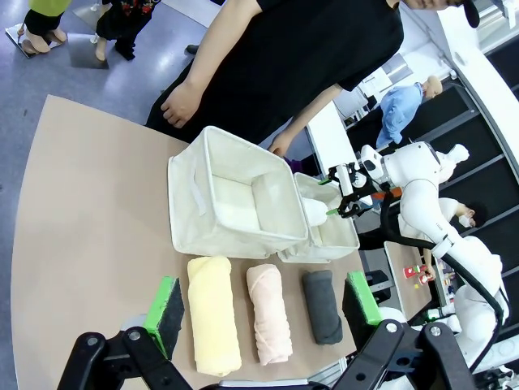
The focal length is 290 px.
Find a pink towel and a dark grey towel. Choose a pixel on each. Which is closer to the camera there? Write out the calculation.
Pink towel: at (268, 312), depth ≈ 57.3 cm
Dark grey towel: at (323, 305), depth ≈ 72.6 cm
Compare the depths: 57.3 < 72.6
Closer to the camera: pink towel
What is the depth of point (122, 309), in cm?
41.2
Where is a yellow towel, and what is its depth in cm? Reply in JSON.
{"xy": [212, 312], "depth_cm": 47.2}
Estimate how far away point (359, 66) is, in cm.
67.5
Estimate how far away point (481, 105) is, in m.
3.56
